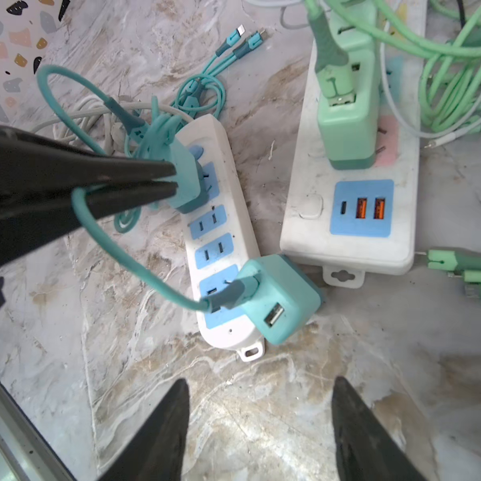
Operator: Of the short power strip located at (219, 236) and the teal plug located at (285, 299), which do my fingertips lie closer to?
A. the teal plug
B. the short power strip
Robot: A. the teal plug
